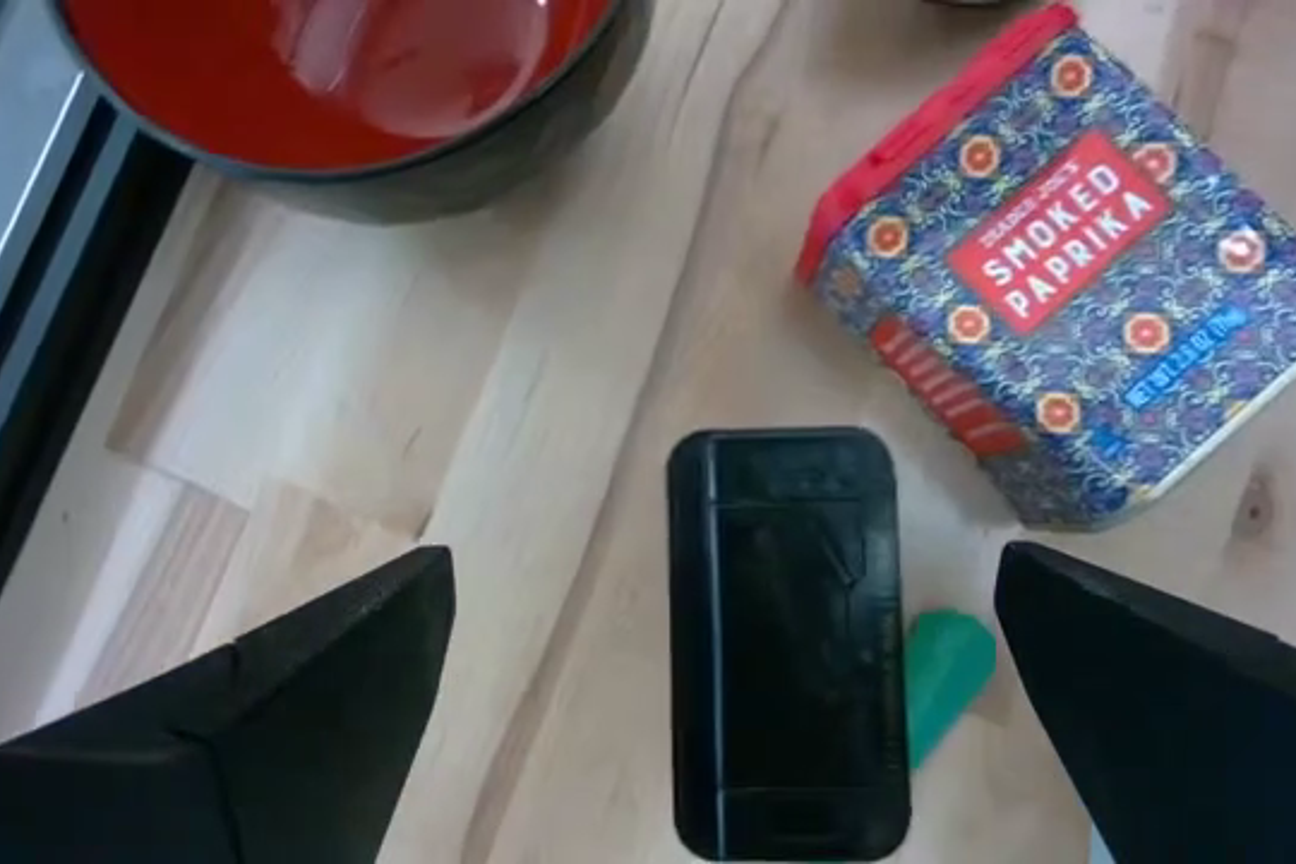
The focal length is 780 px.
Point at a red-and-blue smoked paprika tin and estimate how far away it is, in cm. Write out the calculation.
Position in the image: (1083, 267)
Edge pixels: (918, 110), (1220, 439)
Span in pixels = √((1220 − 918)² + (439 − 110)²) = 447 px
Real span ≈ 8.0 cm
Depth = focal length × real span / span in pixels = 780 × 8.0 / 447 = 14.0 cm
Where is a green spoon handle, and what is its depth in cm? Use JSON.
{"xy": [951, 673], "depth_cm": 17.4}
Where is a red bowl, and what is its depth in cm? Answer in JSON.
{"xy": [342, 75], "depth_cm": 16.4}
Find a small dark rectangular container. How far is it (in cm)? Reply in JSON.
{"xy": [783, 634], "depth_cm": 10.1}
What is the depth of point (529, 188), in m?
0.196
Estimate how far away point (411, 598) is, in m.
0.092
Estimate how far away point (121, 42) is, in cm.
14.0
